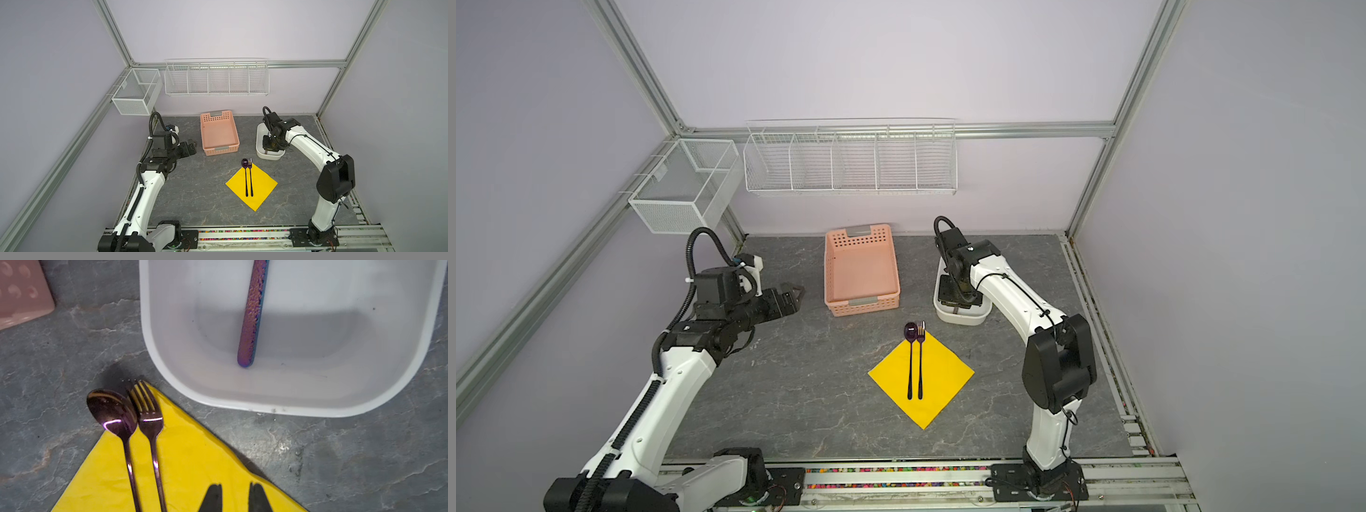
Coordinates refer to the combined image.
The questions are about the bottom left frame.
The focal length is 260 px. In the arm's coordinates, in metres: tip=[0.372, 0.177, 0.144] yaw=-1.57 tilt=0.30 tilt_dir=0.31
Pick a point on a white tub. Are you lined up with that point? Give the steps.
White tub: pixel (260, 406)
Going straight down, the gripper lands at: (245, 386)
Gap right in the image ≈ 0.012 m
Gap up in the image ≈ 0.009 m, after correcting for the viewing angle (in raw pixels, the point is below the landing spot)
Image right, in the arm's axes = (cos(yaw), sin(yaw)) = (cos(-1.57), sin(-1.57)) = (0.001, -1.000)
Image up, in the arm's axes = (-sin(yaw), cos(yaw)) = (1.000, 0.001)
Move = gap right × image right + gap up × image up = 0.012 × (0.001, -1.000) + 0.009 × (1.000, 0.001) = (0.009, -0.012) m
New position = tip + move = (0.372, 0.177) + (0.009, -0.012) = (0.381, 0.165) m
Length of the move = √(0.009² + (-0.012)²) = 0.015 m
Lined up (within 0.02 m)? 0.015 < 0.02, so yes
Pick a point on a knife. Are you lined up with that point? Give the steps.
Knife: pixel (262, 263)
Going straight down, the gripper lands at: (245, 386)
Gap right in the image ≈ 0.013 m
Gap up in the image ≈ 0.094 m
Image right, in the arm's axes = (cos(yaw), sin(yaw)) = (cos(-1.57), sin(-1.57)) = (0.001, -1.000)
Image up, in the arm's axes = (-sin(yaw), cos(yaw)) = (1.000, 0.001)
Move = gap right × image right + gap up × image up = 0.013 × (0.001, -1.000) + 0.094 × (1.000, 0.001) = (0.094, -0.013) m
New position = tip + move = (0.372, 0.177) + (0.094, -0.013) = (0.466, 0.164) m
Length of the move = √(0.094² + (-0.013)²) = 0.095 m
Lined up (within 0.02 m)? 0.095 ≥ 0.02, so no
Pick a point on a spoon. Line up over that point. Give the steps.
Spoon: pixel (113, 409)
Going straight down, the gripper lands at: (245, 386)
Gap right in the image ≈ -0.112 m
Gap up in the image ≈ -0.015 m
Image right, in the arm's axes = (cos(yaw), sin(yaw)) = (cos(-1.57), sin(-1.57)) = (0.001, -1.000)
Image up, in the arm's axes = (-sin(yaw), cos(yaw)) = (1.000, 0.001)
Move = gap right × image right + gap up × image up = -0.112 × (0.001, -1.000) + (-0.015) × (1.000, 0.001) = (-0.015, 0.112) m
New position = tip + move = (0.372, 0.177) + (-0.015, 0.112) = (0.357, 0.289) m
Length of the move = √((-0.015)² + 0.112²) = 0.113 m
Lined up before the move (within 0.02 m)? 0.113 ≥ 0.02, so no
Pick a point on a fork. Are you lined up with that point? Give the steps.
Fork: pixel (145, 406)
Going straight down, the gripper lands at: (245, 386)
Gap right in the image ≈ -0.088 m
Gap up in the image ≈ -0.016 m
Image right, in the arm's axes = (cos(yaw), sin(yaw)) = (cos(-1.57), sin(-1.57)) = (0.001, -1.000)
Image up, in the arm's axes = (-sin(yaw), cos(yaw)) = (1.000, 0.001)
Move = gap right × image right + gap up × image up = -0.088 × (0.001, -1.000) + (-0.016) × (1.000, 0.001) = (-0.016, 0.088) m
New position = tip + move = (0.372, 0.177) + (-0.016, 0.088) = (0.356, 0.265) m
Length of the move = √((-0.016)² + 0.088²) = 0.089 m
Lined up (within 0.02 m)? 0.089 ≥ 0.02, so no
